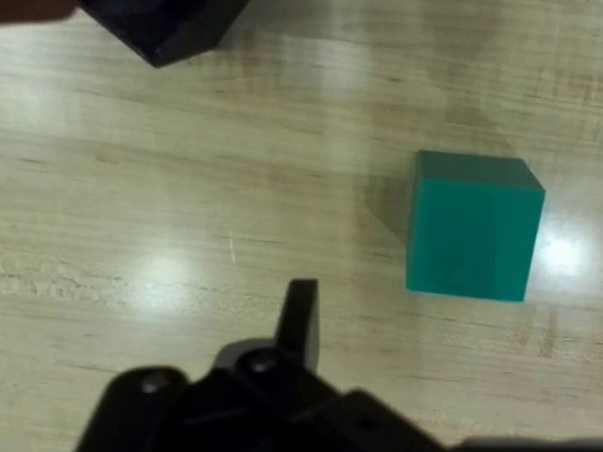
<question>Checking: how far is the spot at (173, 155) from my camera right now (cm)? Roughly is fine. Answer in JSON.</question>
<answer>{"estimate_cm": 26}</answer>
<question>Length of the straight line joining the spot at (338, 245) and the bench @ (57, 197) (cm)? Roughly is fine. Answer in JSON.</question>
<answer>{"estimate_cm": 12}</answer>
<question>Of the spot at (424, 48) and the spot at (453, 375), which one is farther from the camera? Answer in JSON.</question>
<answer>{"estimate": "spot at (453, 375)"}</answer>
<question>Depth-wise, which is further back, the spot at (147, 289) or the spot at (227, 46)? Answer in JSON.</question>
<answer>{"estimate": "spot at (147, 289)"}</answer>
